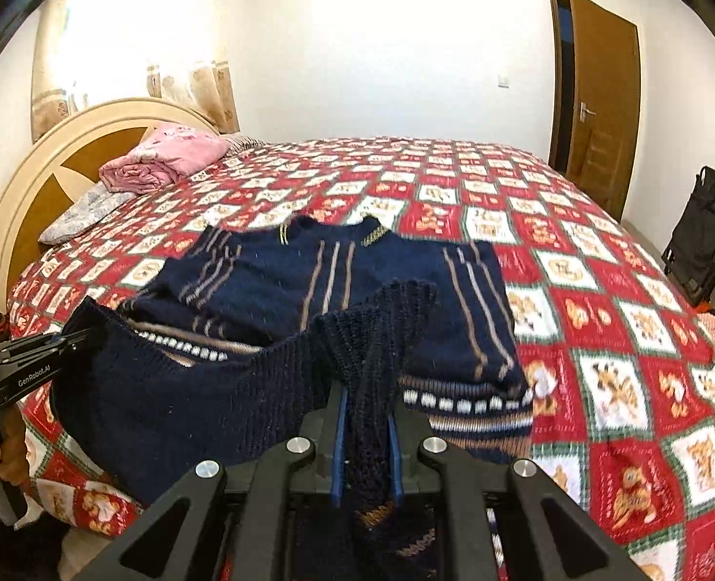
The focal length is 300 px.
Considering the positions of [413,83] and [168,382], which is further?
[413,83]

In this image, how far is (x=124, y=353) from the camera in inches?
7.62

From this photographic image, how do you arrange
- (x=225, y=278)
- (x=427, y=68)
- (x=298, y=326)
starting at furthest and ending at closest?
(x=427, y=68)
(x=225, y=278)
(x=298, y=326)

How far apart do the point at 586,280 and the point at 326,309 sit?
32.6 cm

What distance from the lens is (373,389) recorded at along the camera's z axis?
0.100 metres

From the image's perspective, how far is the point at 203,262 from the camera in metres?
0.346

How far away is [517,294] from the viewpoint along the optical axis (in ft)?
0.964

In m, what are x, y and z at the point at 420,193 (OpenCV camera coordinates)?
(0.124, -0.195, 0.565)

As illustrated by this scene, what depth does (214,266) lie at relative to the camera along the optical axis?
0.339m

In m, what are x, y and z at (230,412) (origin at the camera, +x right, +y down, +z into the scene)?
(-0.078, 0.073, 0.158)

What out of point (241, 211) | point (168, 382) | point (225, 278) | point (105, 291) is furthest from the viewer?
point (241, 211)

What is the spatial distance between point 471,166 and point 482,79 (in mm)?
1617

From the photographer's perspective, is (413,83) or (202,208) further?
(413,83)

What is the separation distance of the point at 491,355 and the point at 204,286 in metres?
0.292

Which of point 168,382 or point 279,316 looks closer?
point 168,382

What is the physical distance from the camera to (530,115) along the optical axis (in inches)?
68.08

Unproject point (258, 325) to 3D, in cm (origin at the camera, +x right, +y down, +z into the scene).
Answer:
(-8.7, 3.0, 25.0)

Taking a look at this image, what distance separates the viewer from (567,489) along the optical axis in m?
0.136

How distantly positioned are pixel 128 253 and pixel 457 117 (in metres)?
2.216

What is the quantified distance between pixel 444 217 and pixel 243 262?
0.323 m

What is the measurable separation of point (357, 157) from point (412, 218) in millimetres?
584

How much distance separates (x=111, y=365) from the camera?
0.600ft

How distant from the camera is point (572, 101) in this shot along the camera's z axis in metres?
1.485
